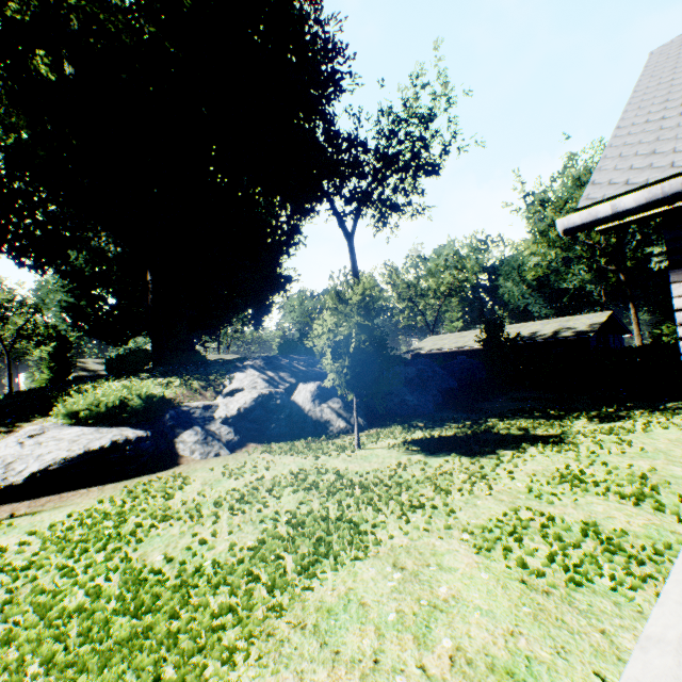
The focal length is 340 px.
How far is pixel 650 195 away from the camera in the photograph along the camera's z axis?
8.34 ft

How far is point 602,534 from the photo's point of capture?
4.07m

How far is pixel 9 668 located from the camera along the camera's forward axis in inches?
112

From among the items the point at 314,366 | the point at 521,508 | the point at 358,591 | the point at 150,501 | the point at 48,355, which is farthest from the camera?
the point at 48,355

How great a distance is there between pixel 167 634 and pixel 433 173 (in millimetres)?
24949

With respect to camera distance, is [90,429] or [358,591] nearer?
[358,591]

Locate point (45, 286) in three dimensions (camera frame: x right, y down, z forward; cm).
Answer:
(-3152, -585, 3634)

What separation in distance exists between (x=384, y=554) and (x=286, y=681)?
189cm

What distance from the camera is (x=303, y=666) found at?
8.43 feet

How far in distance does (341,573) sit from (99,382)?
15.6m

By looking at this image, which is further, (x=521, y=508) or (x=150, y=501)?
(x=150, y=501)

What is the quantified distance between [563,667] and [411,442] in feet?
24.2

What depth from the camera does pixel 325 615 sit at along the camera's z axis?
10.2 ft

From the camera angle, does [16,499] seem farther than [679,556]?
Yes

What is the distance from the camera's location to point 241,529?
5078mm

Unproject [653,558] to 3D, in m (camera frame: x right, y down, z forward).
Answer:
(3.18, 2.21, 3.46)

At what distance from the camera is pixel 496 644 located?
2645mm

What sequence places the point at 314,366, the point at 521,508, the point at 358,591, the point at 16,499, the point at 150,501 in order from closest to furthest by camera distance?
1. the point at 358,591
2. the point at 521,508
3. the point at 150,501
4. the point at 16,499
5. the point at 314,366

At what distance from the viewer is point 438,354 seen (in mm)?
41938

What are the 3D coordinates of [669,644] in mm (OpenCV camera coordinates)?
(1500, 1383, 1556)

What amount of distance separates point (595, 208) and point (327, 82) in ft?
70.8

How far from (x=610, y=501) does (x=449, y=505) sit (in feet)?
7.18

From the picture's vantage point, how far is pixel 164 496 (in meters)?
6.71
